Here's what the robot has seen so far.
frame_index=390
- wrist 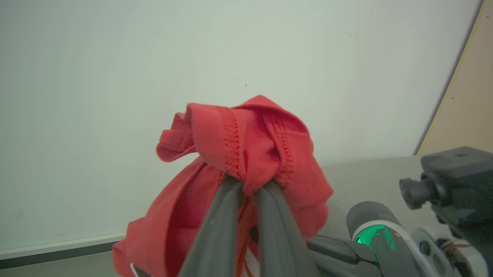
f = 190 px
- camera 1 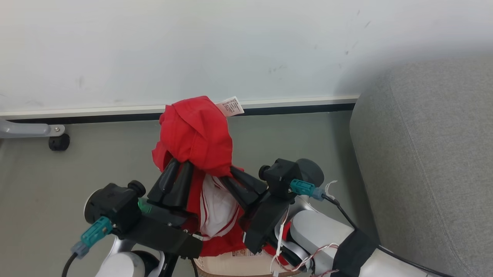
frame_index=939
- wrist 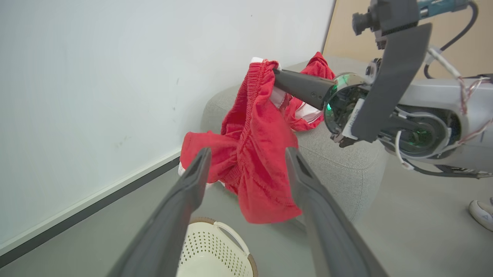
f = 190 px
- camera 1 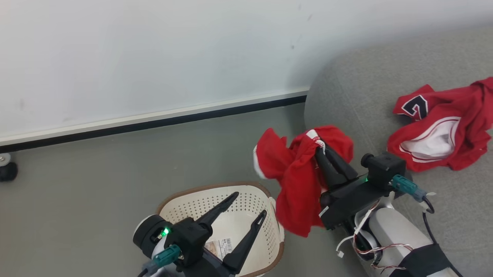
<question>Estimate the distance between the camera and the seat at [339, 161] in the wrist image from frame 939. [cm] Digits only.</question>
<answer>41.6</answer>
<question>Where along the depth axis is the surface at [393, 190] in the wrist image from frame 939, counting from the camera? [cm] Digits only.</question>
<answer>76.5</answer>
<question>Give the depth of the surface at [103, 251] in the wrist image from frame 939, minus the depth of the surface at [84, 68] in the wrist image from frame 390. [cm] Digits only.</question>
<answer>9.2</answer>
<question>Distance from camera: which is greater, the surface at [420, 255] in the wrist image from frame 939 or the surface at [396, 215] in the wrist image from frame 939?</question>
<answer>surface at [396, 215] in the wrist image from frame 939</answer>
